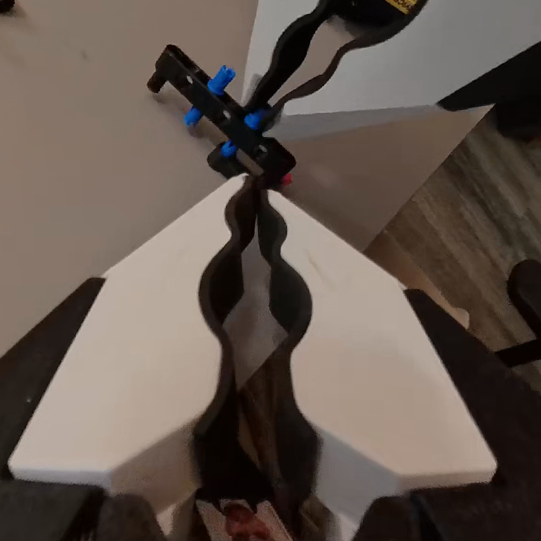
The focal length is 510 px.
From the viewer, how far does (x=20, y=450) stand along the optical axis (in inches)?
2.68

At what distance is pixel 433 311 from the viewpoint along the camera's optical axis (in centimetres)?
9.1

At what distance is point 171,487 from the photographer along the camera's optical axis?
0.071 metres

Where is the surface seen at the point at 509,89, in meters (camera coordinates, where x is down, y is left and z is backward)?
(-0.038, -0.050, -0.105)

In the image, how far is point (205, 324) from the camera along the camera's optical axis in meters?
0.087

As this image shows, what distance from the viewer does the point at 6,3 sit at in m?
0.143

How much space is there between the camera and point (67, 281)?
128 millimetres

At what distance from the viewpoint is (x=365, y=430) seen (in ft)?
0.234

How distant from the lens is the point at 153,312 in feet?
0.293

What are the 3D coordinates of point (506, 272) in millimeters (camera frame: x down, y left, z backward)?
(-7, -895, -1973)

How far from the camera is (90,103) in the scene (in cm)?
15.4
